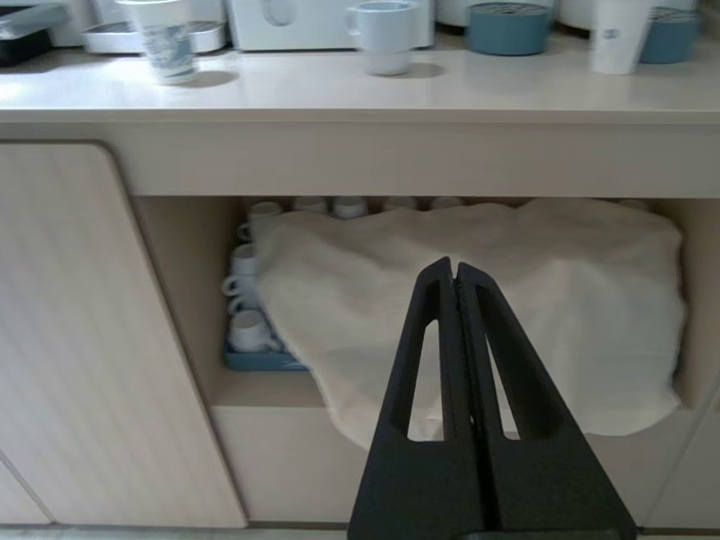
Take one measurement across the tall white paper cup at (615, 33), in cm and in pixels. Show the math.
Physical span ≈ 6.4 cm
Edge pixels: (592, 30), (645, 39)
Apparent span = √((645 - 592)² + (39 - 30)²) = 54 px
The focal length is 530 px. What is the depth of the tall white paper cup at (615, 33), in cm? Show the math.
Distance = focal length × physical span / apparent span = 530 × 6.4 / 54 = 62.8 cm
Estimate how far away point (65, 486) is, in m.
1.017
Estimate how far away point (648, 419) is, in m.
0.866
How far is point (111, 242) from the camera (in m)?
0.668
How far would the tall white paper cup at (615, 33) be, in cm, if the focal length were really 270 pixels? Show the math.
Distance = focal length × physical span / apparent span = 270 × 6.4 / 54 = 32.0 cm
